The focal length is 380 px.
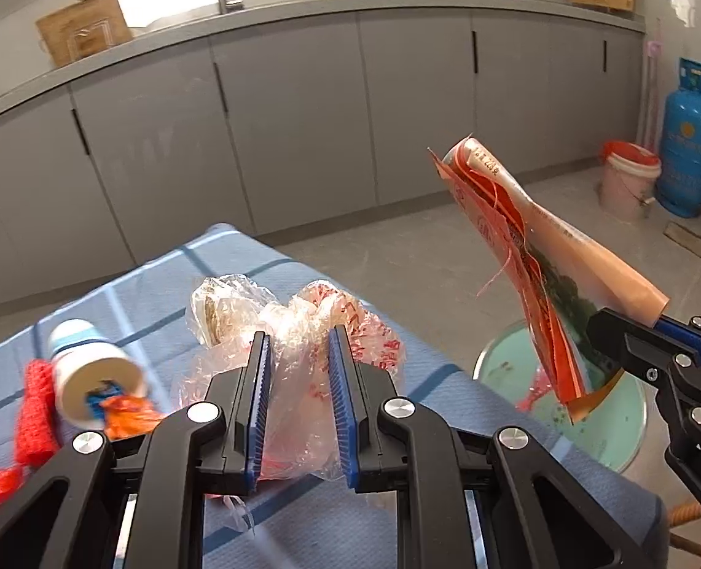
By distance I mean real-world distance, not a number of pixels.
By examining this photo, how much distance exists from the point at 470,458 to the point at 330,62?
1.090 m

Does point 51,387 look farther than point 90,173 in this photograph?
No

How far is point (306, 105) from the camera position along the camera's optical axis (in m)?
0.997

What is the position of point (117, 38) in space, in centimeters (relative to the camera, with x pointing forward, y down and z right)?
(98.4, -90.5, -83.7)

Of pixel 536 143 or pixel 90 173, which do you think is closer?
pixel 90 173

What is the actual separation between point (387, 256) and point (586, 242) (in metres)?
1.065

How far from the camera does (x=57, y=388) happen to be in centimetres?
19.9

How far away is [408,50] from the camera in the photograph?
978 millimetres

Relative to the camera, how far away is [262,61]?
0.878 meters

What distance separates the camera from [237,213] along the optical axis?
3.722ft

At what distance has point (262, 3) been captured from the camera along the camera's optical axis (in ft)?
3.851

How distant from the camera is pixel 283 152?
1.062m

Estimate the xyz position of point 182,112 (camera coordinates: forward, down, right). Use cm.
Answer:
(88.9, -47.1, -45.2)

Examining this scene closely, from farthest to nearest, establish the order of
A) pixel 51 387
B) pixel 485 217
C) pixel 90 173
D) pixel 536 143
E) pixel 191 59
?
pixel 536 143, pixel 90 173, pixel 191 59, pixel 51 387, pixel 485 217

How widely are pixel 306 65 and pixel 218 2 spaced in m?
0.568

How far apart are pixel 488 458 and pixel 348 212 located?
1.223 metres

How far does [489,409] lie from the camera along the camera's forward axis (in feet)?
0.780

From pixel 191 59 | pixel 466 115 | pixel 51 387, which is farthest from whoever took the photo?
pixel 466 115

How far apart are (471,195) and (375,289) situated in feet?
2.996

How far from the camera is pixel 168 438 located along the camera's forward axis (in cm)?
6.6

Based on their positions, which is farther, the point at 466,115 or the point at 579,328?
the point at 466,115

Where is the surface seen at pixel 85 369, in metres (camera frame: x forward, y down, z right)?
(0.211, 0.064, -0.179)

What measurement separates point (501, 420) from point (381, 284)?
0.878 metres
